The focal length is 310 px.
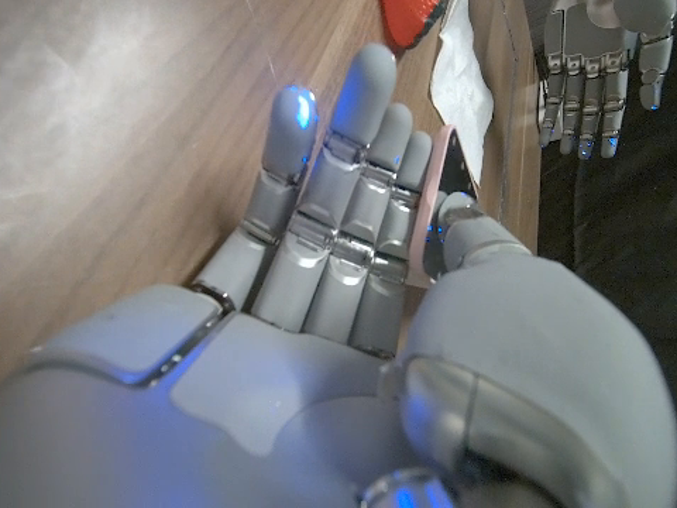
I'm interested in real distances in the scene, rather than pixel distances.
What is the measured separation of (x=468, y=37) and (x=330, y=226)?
1.323 feet

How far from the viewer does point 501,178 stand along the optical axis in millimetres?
478

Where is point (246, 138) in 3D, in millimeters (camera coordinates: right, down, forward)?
(-43, -50, 150)

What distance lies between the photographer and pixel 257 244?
3.81 inches

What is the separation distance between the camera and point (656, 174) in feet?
1.93

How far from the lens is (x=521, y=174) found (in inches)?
22.81

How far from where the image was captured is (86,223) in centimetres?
10.4

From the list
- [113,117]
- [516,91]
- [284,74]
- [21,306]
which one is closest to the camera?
[21,306]

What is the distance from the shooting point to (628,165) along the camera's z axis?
62.6 centimetres

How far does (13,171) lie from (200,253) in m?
0.06

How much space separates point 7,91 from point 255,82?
0.09 m

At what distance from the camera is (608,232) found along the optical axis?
23.44 inches

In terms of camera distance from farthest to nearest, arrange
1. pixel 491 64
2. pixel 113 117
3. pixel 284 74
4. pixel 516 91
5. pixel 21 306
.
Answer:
pixel 516 91, pixel 491 64, pixel 284 74, pixel 113 117, pixel 21 306

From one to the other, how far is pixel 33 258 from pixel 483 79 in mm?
500

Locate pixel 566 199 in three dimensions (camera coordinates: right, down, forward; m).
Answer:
(0.499, -0.109, 0.678)

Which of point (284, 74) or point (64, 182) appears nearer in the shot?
point (64, 182)

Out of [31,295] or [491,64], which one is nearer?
[31,295]

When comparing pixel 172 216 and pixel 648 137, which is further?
pixel 648 137

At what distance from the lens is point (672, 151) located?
23.15 inches

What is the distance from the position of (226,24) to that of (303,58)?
0.155ft

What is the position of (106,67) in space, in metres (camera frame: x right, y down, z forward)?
(-0.079, -0.059, 0.111)

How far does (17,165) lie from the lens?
9.3cm

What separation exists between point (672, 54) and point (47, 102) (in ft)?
3.43
